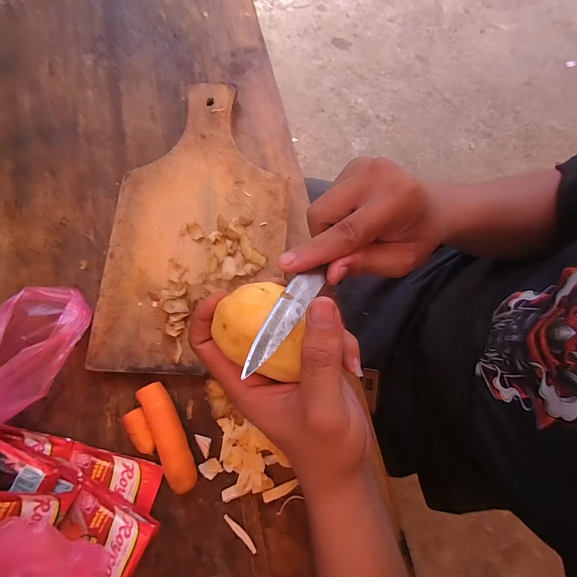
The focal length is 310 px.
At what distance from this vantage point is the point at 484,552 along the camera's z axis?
876 mm

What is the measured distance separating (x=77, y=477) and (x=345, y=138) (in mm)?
1300

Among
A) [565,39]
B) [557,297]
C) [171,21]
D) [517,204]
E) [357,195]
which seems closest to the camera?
[357,195]

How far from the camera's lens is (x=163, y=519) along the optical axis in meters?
0.242

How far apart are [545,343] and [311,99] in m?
1.342

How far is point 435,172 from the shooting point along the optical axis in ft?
3.944

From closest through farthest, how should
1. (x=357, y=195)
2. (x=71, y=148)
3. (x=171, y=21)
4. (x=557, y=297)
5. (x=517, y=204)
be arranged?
(x=357, y=195)
(x=557, y=297)
(x=517, y=204)
(x=71, y=148)
(x=171, y=21)

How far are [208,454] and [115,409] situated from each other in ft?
0.295

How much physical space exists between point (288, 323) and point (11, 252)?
30.6cm

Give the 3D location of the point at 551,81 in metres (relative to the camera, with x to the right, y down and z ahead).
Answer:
(1.050, -0.827, 1.223)

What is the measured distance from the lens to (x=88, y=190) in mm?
314

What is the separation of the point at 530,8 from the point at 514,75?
0.340m

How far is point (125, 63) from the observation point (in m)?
0.349

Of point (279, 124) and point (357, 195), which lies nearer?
point (357, 195)

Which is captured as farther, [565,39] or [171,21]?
[565,39]

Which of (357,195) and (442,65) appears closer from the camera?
(357,195)

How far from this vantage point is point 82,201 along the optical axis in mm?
310

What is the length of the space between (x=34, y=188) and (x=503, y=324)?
47.7cm

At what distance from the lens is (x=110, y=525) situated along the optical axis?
0.764 feet

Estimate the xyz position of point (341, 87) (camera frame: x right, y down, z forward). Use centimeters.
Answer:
(22.3, -84.2, 128.1)

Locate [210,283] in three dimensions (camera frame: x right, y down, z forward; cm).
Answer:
(-6.9, -0.5, 27.4)

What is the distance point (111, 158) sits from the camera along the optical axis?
32.3 cm

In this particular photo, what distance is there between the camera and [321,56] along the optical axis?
131.8 centimetres
